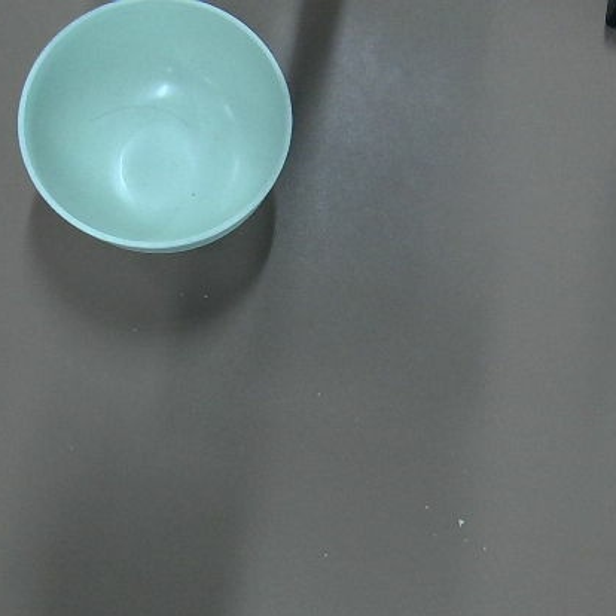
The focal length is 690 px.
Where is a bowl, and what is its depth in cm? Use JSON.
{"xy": [156, 100], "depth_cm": 39.3}
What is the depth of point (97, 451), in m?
0.36
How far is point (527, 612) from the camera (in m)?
0.35
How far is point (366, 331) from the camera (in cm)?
37.9
